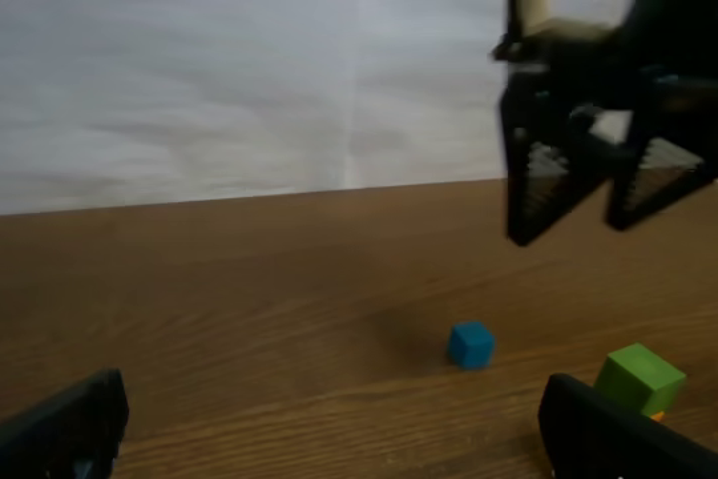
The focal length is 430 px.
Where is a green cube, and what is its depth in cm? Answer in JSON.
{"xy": [640, 381], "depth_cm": 23.5}
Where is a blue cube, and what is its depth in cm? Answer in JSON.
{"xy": [472, 339], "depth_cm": 35.6}
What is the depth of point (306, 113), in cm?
61.5
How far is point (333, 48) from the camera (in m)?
0.581
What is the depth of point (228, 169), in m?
0.622
